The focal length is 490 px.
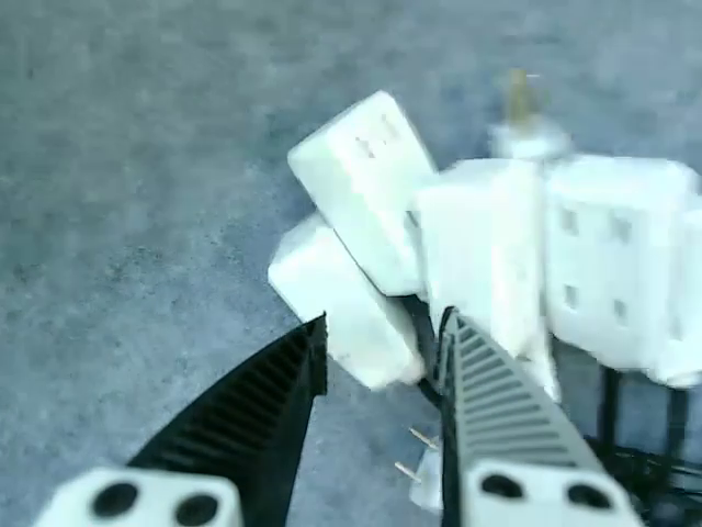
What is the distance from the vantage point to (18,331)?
174 millimetres

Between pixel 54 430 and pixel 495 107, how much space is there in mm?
192

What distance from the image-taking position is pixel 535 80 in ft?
0.468

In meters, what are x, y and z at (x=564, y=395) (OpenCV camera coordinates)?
(0.074, 0.046, 0.174)

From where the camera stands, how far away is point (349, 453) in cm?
18.5

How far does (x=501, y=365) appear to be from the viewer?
10.7cm

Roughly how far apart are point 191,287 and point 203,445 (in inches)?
3.42

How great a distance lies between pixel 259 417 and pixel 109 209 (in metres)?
0.099

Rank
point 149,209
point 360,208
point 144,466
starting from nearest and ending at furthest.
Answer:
point 144,466 → point 360,208 → point 149,209

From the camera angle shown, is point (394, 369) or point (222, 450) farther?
point (394, 369)

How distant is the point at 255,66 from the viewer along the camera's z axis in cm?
14.5

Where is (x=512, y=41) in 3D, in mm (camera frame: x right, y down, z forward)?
(45, -62, 140)

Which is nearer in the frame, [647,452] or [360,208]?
[360,208]

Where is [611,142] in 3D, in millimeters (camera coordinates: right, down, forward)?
(76, -35, 146)

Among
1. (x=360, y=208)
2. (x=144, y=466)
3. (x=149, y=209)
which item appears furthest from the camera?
(x=149, y=209)

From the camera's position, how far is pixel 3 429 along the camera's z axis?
187 mm

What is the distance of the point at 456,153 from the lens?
0.149 m

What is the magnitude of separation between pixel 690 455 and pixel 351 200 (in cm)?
15.8

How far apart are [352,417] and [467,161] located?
9.9 centimetres

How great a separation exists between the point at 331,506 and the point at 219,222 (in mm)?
118

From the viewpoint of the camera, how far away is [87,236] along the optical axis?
0.533 ft

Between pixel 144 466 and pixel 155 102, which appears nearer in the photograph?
pixel 144 466

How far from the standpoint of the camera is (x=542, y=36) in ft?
0.456
